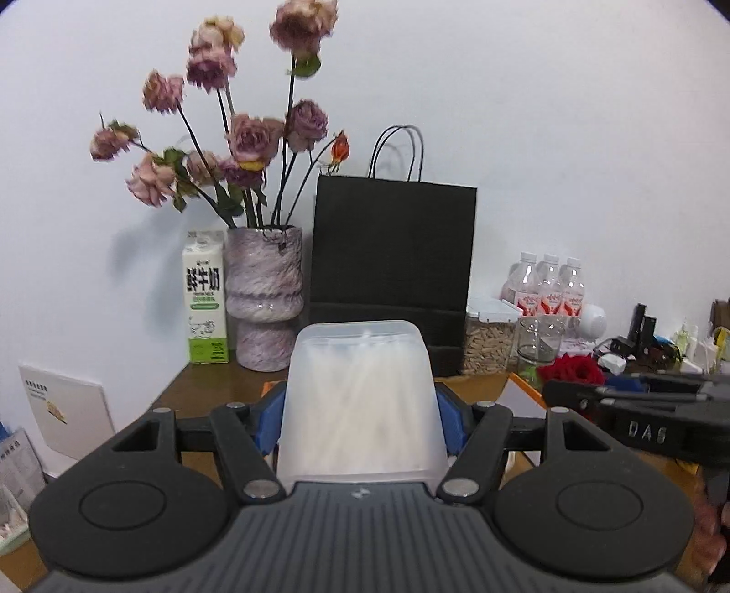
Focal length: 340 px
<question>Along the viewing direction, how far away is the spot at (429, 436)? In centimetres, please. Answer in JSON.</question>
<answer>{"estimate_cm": 10.9}</answer>
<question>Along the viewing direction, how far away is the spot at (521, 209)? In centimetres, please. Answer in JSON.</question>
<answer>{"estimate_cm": 62.1}</answer>
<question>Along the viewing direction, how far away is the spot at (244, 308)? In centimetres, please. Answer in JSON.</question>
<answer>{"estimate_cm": 52.2}</answer>
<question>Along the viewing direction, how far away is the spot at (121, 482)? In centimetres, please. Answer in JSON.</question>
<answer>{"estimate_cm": 5.0}</answer>
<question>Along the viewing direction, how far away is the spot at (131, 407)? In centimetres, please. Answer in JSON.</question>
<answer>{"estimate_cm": 70.9}</answer>
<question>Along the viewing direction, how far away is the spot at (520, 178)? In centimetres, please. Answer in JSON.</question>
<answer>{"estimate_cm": 60.3}</answer>
